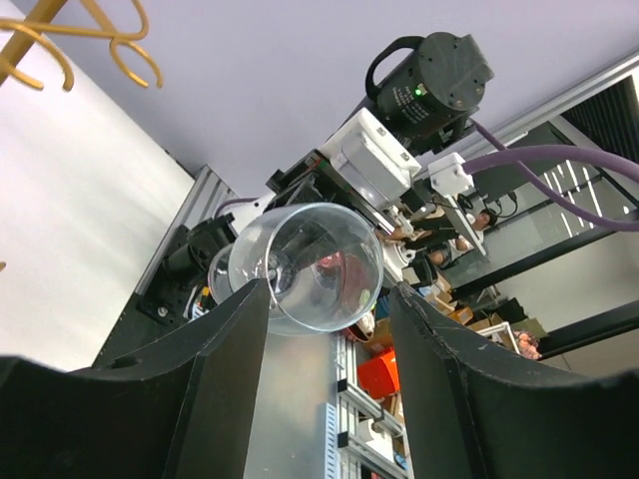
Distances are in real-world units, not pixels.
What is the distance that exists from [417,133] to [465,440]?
0.262 meters

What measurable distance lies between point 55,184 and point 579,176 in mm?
5813

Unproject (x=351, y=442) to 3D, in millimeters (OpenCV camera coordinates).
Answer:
(56, 416, 796)

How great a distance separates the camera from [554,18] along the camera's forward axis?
0.663 meters

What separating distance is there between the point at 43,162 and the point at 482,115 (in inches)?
30.03

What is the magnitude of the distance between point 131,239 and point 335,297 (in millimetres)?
503

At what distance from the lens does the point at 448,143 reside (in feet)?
1.168

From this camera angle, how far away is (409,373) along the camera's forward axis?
0.111 meters

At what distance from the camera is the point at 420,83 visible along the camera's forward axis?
0.867 ft

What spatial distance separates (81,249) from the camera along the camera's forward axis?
20.47 inches

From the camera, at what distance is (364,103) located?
1.079 ft

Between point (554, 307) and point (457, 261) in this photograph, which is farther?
point (457, 261)

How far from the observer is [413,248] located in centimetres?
153.8

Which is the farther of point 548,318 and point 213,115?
point 548,318

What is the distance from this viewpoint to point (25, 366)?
3.7 centimetres

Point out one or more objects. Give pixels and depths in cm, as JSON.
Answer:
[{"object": "orange box", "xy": [384, 374], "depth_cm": 265.6}]

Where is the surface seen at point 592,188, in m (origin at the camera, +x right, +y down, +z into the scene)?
(3.299, -0.641, 4.751)

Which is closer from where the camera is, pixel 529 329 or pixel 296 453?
pixel 296 453
